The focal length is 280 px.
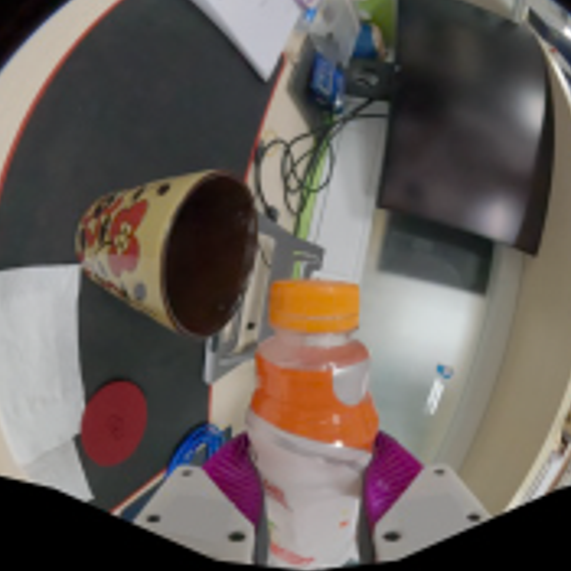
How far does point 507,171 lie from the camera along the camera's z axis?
1.117 ft

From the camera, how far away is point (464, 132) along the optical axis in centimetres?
35.6

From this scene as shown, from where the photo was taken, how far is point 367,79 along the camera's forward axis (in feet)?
1.440

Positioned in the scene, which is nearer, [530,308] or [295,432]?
[295,432]

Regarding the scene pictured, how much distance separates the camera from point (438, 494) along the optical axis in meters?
0.064

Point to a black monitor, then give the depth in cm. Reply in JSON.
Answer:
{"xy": [464, 128], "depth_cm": 35.4}

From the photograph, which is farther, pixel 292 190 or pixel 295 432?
pixel 292 190

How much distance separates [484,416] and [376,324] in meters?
0.304

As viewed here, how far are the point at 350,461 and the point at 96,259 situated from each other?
0.522ft

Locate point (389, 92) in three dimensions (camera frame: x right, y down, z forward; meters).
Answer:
(0.187, -0.376, 0.424)

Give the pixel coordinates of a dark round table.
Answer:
[73, 128]

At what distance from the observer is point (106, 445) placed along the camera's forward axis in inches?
7.04

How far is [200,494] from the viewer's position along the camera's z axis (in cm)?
7.3

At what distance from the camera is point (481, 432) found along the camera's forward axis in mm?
410

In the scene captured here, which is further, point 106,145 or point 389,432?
point 389,432

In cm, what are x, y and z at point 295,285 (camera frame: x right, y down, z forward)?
(0.3, 0.0, 9.7)

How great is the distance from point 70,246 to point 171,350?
0.533 feet

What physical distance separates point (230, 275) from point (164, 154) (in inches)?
4.93

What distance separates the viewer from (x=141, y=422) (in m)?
0.227

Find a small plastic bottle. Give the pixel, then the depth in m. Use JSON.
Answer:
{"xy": [314, 399], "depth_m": 0.093}
